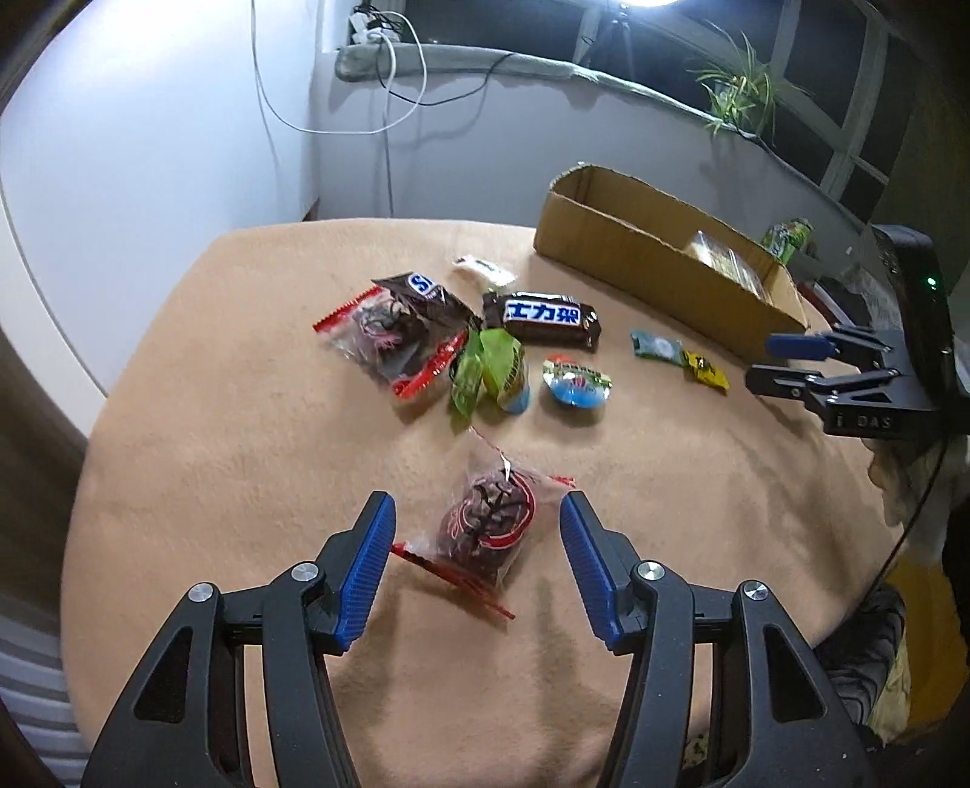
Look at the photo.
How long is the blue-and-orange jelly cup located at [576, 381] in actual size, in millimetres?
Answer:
40 millimetres
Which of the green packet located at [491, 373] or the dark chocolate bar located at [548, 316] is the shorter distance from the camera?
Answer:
The green packet
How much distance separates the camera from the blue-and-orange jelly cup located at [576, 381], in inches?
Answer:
7.9 inches
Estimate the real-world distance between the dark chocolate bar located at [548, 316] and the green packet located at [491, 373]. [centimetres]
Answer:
7.6 centimetres
